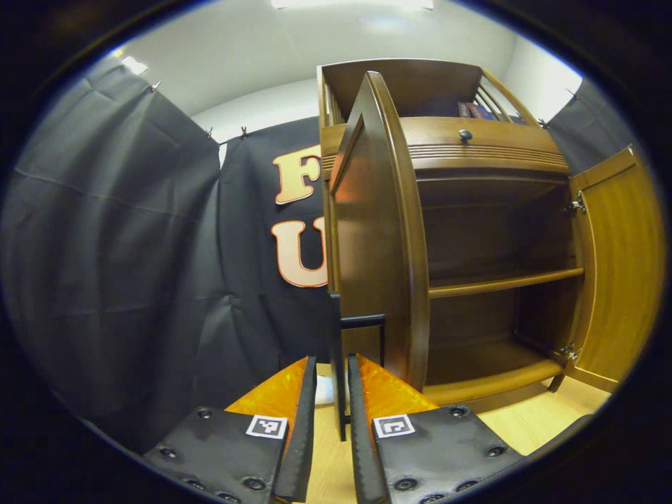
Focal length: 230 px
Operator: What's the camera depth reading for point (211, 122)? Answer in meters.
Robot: About 1.897 m.
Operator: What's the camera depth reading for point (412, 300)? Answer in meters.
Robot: About 0.110 m.
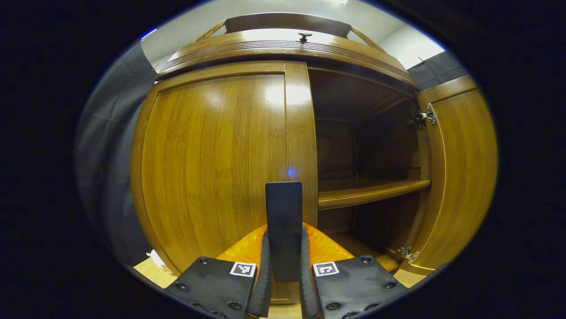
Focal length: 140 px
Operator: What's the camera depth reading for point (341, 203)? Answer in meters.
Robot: About 0.173 m.
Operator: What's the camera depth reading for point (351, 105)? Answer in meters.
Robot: About 0.336 m.
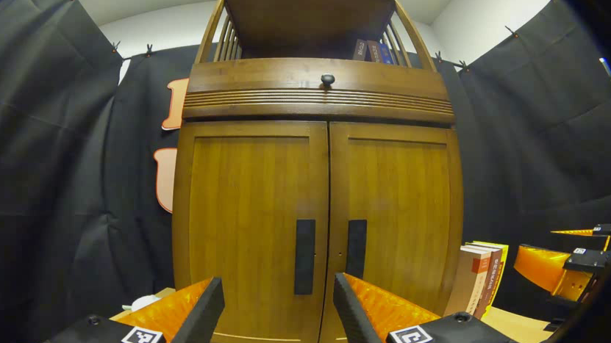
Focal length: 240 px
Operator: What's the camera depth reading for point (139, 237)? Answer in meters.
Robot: About 0.899 m.
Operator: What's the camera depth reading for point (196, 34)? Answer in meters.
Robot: About 1.570 m.
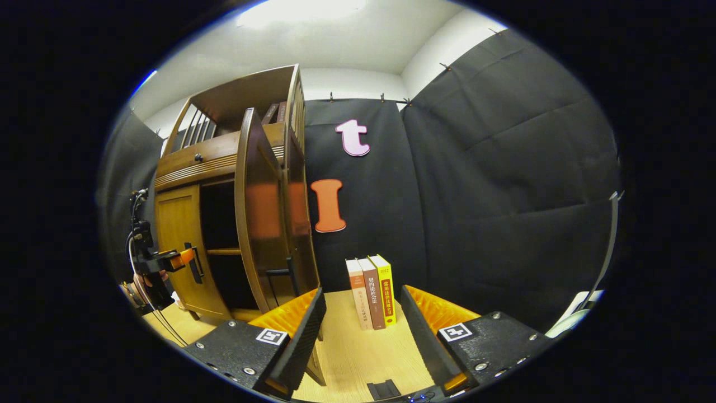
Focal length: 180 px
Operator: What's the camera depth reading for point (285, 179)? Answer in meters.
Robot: About 0.421 m.
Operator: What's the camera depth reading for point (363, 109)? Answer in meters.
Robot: About 1.100 m.
